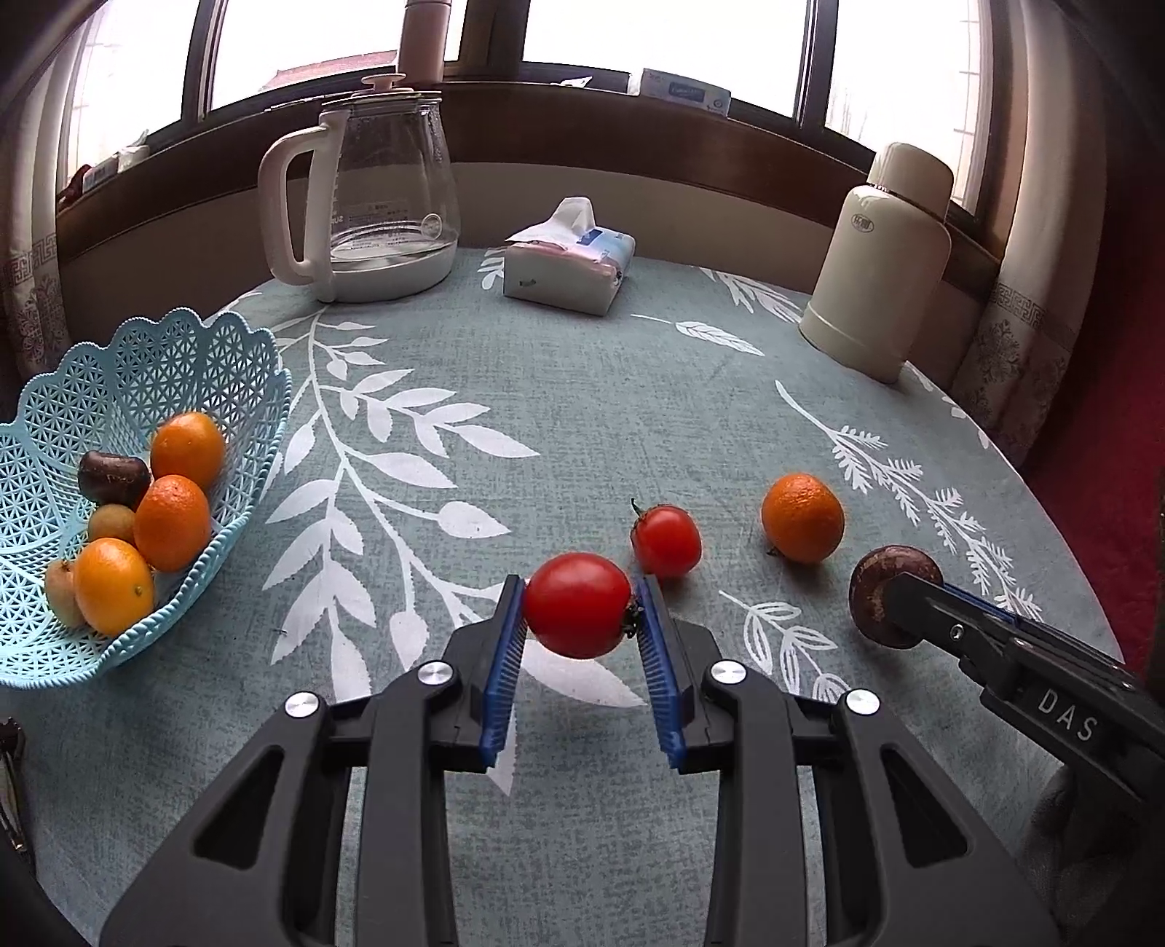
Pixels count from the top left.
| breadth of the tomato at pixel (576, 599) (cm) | 2.6 |
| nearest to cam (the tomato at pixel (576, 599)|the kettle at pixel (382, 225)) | tomato |
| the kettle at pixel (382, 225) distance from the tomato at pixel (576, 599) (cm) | 37.0 |
